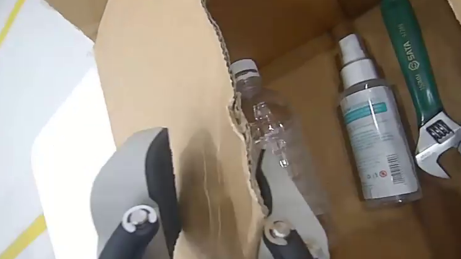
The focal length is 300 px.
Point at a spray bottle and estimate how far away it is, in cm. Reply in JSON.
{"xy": [374, 132], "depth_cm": 21.9}
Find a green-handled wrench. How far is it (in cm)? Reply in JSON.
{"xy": [420, 82], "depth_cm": 21.8}
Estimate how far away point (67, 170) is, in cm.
51.2
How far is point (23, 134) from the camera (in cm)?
186.6
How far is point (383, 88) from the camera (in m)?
0.223
